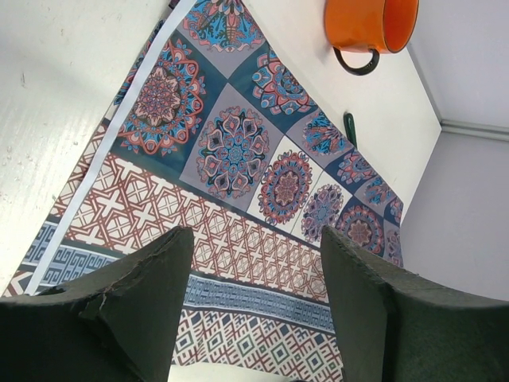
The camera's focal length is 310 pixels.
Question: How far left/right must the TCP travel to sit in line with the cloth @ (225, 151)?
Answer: Left 3.6 cm

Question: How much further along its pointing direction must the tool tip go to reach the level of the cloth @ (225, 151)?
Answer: 18.4 cm

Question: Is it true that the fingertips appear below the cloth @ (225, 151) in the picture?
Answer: Yes

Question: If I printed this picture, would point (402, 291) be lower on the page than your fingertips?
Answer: Yes

